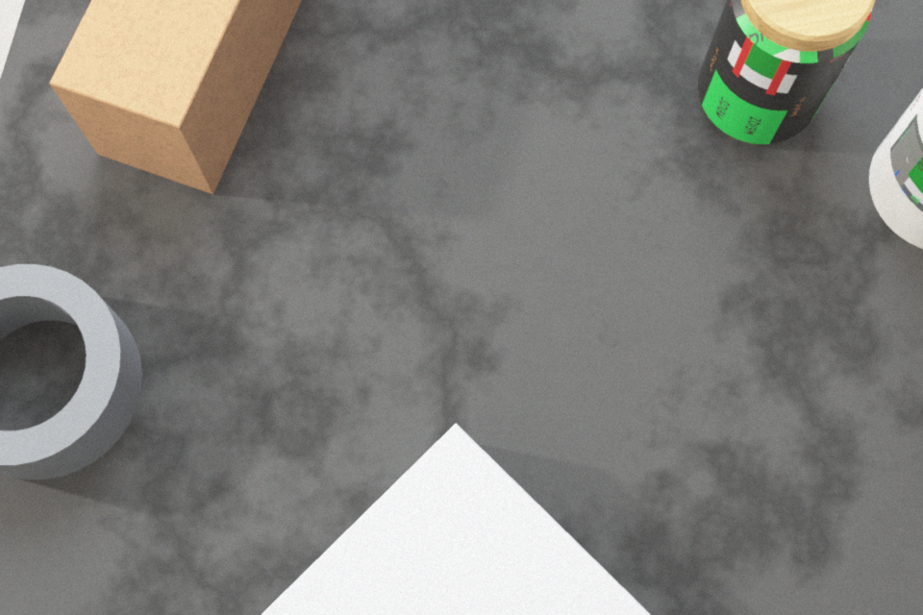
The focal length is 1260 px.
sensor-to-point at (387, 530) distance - 66 cm.
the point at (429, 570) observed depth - 65 cm.
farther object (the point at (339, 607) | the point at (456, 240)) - The point at (456, 240).
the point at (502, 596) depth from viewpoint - 65 cm.
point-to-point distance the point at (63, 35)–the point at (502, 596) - 45 cm.
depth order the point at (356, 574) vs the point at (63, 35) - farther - The point at (63, 35).
